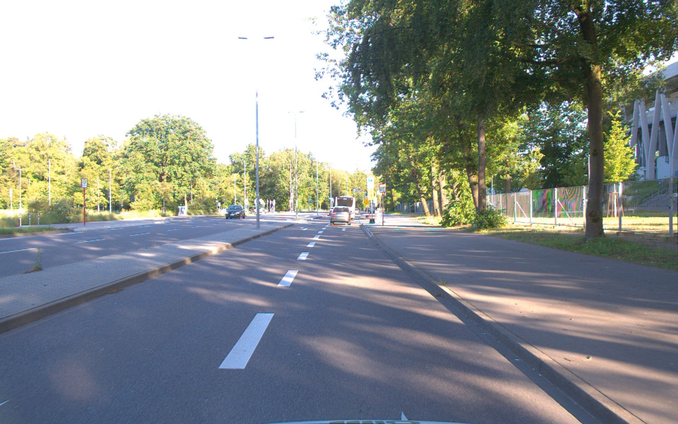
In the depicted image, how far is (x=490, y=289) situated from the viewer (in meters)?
9.91

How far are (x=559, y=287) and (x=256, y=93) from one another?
31.0 m

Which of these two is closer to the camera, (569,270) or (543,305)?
(543,305)

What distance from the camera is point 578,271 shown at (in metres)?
11.7

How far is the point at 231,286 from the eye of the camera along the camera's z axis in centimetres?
1091

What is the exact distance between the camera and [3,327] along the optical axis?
6.86m

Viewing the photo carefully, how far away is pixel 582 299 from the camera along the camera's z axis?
8468 mm

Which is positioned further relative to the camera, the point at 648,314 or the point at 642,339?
the point at 648,314

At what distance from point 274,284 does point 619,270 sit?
6950 millimetres

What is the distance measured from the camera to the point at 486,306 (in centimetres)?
834

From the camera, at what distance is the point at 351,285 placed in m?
11.4

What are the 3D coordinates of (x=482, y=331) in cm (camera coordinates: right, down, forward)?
(175, 148, 720)

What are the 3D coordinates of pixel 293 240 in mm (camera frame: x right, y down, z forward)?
(-2328, 1358, 25827)

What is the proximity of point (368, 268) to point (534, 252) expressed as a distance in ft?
16.3

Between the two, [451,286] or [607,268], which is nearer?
[451,286]

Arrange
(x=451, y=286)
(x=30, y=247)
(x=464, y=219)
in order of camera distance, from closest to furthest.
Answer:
(x=451, y=286) < (x=30, y=247) < (x=464, y=219)

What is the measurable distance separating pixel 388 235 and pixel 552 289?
1863 cm

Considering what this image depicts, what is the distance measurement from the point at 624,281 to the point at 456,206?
86.7 feet

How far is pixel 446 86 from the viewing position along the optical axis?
882 inches

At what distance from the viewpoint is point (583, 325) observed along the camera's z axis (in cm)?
678

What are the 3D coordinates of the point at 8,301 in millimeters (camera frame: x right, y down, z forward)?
(-4877, 1283, 8269)

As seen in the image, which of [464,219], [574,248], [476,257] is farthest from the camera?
[464,219]

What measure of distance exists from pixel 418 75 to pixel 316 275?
992 centimetres
